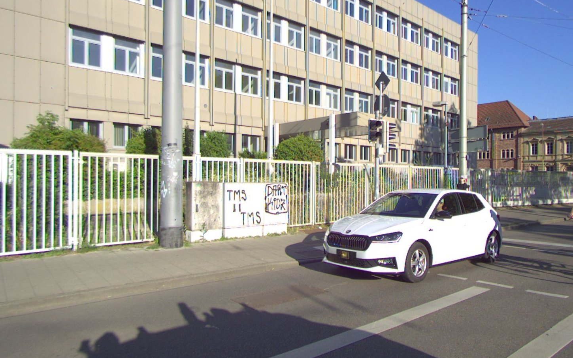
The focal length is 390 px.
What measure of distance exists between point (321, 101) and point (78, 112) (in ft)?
66.6

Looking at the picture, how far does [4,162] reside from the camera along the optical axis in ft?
24.1

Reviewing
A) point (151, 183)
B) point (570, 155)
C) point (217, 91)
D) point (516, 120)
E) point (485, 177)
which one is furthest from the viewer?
point (516, 120)

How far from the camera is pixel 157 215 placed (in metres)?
8.98

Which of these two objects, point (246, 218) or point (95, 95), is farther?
point (95, 95)

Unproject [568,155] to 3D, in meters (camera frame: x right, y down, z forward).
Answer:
(48.76, -3.98, 66.30)

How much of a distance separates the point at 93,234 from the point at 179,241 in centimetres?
286

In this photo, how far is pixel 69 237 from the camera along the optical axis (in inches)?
314

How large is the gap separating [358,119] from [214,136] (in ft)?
30.3

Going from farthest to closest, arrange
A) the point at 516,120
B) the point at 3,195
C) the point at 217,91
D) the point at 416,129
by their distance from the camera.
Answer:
the point at 516,120
the point at 416,129
the point at 217,91
the point at 3,195

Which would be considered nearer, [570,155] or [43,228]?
[43,228]

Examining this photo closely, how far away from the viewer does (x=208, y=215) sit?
9.31 meters

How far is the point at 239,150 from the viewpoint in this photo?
30248mm

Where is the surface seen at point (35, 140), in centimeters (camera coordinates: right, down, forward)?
(-717, -105, 1147)

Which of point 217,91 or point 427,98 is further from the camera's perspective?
point 427,98

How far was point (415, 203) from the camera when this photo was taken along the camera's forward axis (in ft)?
26.0

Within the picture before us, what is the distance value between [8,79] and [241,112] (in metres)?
14.6

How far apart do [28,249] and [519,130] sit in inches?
3224

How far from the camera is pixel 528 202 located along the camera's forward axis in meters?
21.3

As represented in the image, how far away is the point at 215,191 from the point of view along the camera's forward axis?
940 cm

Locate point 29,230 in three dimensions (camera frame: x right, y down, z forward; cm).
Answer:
(-541, 104, 846)

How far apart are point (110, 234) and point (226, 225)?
8.34 feet

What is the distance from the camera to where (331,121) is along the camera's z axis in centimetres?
2535
